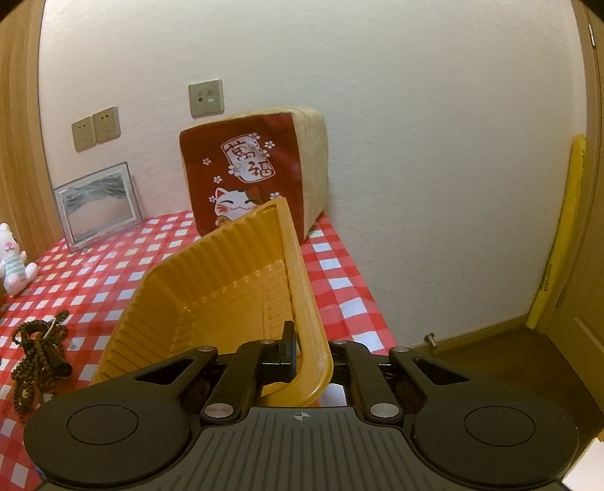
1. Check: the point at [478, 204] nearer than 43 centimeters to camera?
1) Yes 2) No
2
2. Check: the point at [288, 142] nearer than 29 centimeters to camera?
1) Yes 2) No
2
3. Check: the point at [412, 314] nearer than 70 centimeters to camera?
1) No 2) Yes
1
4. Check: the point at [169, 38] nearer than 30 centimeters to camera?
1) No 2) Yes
1
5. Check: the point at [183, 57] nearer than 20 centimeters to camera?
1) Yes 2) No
2
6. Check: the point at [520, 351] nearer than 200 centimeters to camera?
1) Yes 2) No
1
